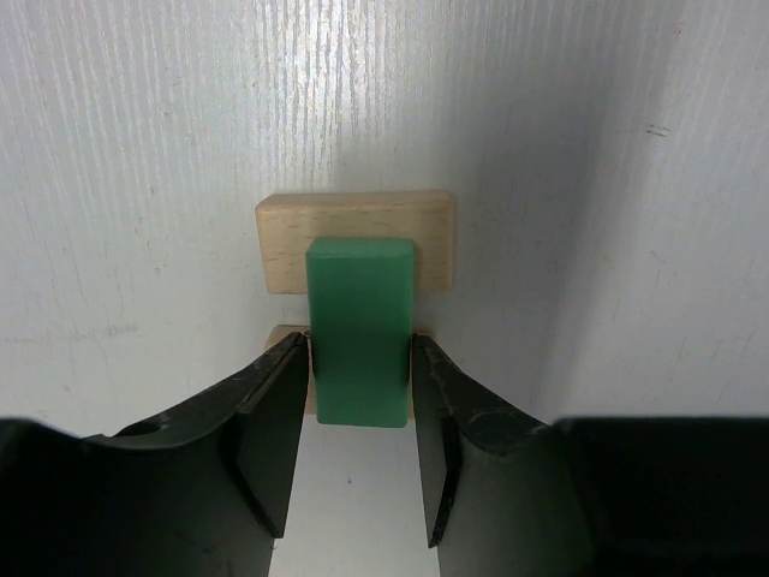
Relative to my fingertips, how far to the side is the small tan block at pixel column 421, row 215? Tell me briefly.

It comes to 1.9 cm to the right.

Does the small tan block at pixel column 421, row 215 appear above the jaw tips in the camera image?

Yes.

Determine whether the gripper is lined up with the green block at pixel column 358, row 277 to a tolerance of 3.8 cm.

Yes.

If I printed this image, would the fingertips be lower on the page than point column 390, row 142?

Yes.

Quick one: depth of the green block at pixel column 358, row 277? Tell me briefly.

Maybe 13.6 cm.

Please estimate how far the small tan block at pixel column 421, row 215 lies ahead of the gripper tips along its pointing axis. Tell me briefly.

The small tan block at pixel column 421, row 215: 2.5 cm.

